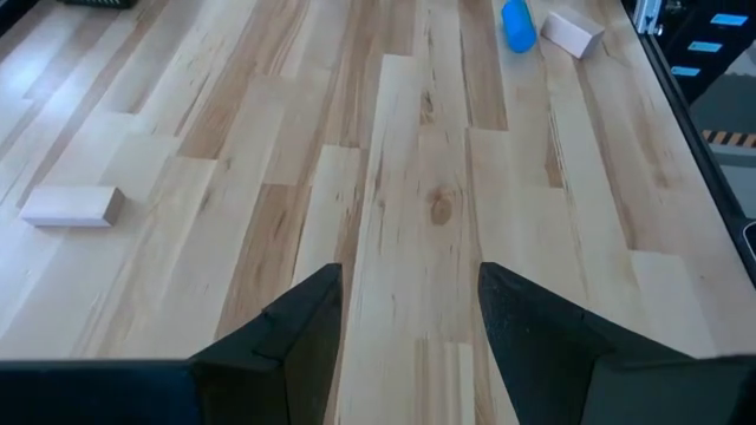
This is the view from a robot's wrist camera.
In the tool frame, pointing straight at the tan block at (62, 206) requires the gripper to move down.
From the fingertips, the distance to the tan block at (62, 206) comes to 31 centimetres.
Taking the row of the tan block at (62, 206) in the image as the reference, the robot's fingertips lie below it.
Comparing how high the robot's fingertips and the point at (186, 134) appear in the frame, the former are lower.
